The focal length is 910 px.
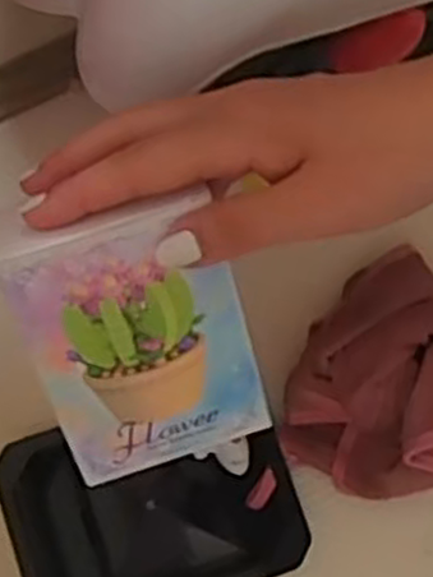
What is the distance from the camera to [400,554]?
453 millimetres

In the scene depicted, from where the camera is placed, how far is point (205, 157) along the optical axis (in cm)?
29.8

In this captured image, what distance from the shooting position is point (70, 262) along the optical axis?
308 mm

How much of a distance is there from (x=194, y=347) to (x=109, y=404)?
0.04 meters

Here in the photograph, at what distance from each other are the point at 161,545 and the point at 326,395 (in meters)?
0.11

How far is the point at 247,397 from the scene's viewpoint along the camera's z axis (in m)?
0.36

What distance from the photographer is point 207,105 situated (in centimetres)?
30.5

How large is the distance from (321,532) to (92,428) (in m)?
0.16

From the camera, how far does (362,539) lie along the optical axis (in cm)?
45.4

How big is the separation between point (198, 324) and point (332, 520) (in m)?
0.17

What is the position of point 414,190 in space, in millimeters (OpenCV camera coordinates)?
(64, -32, 298)

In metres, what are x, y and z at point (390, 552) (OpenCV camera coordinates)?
(0.086, 0.131, 0.453)

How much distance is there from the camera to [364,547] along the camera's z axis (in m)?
0.45

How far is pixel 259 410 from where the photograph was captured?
1.199 ft

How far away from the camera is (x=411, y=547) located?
1.486 feet

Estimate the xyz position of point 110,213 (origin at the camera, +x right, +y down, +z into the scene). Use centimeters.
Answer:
(-3.6, -2.5, 30.7)

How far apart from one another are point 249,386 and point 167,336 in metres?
0.04

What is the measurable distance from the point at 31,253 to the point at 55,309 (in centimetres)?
2.3
